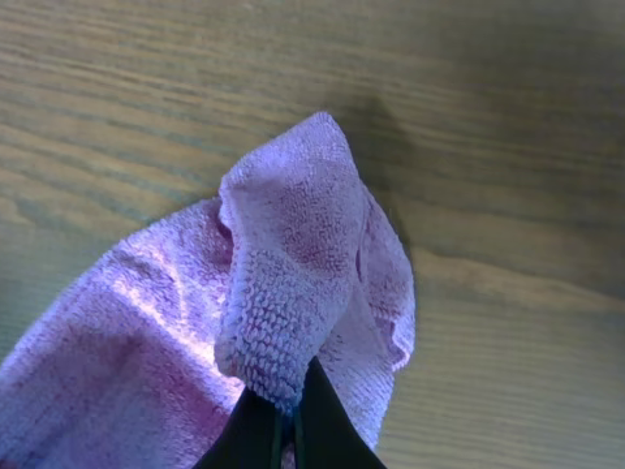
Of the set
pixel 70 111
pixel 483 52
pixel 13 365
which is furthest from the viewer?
pixel 483 52

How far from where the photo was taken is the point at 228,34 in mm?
230

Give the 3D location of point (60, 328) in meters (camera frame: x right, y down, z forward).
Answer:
(-0.124, 0.047, 0.199)

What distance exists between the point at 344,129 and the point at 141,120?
11.1 centimetres

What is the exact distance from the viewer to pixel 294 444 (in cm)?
6.2

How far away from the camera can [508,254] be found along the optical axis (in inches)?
9.20

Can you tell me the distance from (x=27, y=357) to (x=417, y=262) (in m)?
0.20

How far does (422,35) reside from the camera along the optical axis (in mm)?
239

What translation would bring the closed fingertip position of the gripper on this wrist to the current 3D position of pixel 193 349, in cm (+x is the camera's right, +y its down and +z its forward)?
(-5.0, 2.1, 10.6)

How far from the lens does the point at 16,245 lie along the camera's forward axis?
212 mm

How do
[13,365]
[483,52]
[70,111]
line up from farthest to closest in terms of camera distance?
[483,52] > [70,111] > [13,365]

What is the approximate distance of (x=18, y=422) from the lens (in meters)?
0.20

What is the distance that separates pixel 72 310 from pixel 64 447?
6.8 centimetres

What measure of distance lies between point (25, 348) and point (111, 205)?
82 mm

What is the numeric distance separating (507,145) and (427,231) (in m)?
0.07

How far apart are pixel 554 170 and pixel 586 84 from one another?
0.174 ft

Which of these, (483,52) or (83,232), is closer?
(83,232)

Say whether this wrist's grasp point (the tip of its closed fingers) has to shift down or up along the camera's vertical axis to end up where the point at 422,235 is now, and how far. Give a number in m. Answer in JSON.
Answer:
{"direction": "up", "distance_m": 0.034}

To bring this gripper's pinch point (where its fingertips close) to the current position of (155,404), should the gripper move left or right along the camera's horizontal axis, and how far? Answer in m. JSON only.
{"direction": "left", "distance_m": 0.070}

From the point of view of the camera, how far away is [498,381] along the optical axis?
0.748 feet

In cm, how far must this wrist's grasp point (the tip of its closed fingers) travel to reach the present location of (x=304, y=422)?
3.0

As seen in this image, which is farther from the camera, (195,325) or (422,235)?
(422,235)

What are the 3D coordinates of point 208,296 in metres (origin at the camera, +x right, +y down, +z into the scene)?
(-0.050, 0.030, 0.200)

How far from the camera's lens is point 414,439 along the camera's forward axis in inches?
8.75

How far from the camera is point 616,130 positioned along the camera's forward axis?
0.800ft

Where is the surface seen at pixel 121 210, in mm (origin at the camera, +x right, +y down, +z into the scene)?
(-102, -13, 218)
